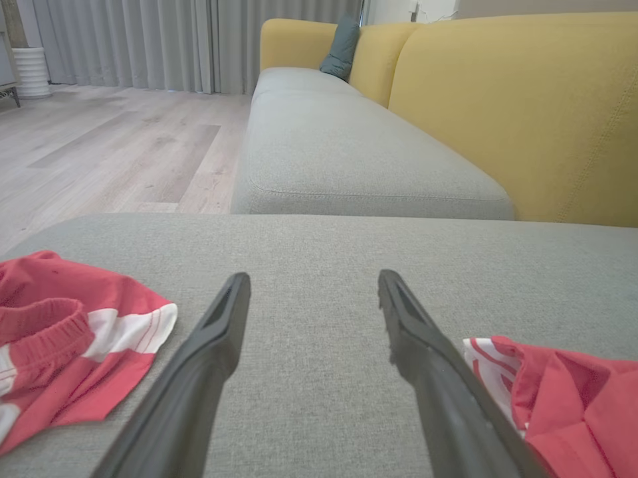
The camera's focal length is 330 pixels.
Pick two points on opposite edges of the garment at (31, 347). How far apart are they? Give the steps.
Physical size ≈ 10.5 cm
Endpoints: (31, 255), (31, 435)
Size in the image = 435 - 255 = 180 px
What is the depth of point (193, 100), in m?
2.908
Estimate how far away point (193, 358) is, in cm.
7.1
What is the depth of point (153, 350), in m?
0.214
